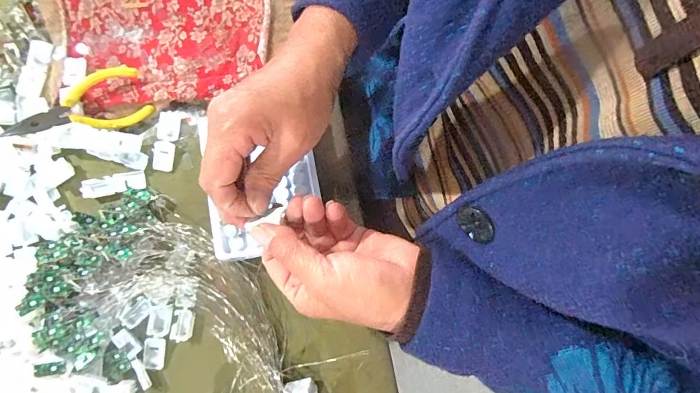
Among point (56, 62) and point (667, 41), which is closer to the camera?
point (667, 41)

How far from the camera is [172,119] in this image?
0.381 m

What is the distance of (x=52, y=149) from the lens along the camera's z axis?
14.54 inches

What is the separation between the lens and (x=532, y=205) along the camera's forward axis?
0.669ft

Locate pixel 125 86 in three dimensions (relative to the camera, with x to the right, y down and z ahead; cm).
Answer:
(-21.3, -10.4, 37.4)

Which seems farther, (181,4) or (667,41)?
(181,4)

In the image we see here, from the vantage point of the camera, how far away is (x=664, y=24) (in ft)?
0.522

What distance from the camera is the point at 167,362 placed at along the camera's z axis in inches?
13.91

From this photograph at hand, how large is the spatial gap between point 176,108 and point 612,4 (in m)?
0.352

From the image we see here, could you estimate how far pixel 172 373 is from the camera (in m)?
0.353

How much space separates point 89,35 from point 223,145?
0.845ft

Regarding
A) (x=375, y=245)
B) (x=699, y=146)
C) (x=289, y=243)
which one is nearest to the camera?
(x=699, y=146)

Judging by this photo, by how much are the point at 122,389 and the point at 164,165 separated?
0.663 ft

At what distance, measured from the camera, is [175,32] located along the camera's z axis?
1.261ft

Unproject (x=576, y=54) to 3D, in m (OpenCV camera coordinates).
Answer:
(0.111, -0.070, 0.199)

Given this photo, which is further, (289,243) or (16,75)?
(16,75)

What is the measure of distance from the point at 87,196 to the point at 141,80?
12.0cm

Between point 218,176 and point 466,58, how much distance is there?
15.4 cm

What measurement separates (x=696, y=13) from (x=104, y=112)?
42.4 cm

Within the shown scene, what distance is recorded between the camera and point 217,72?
1.250 feet

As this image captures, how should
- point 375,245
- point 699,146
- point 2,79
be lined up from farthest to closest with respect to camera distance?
point 2,79 > point 375,245 > point 699,146

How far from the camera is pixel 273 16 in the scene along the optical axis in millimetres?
389

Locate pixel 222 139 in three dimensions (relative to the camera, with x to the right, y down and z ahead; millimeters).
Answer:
(-76, -34, 236)
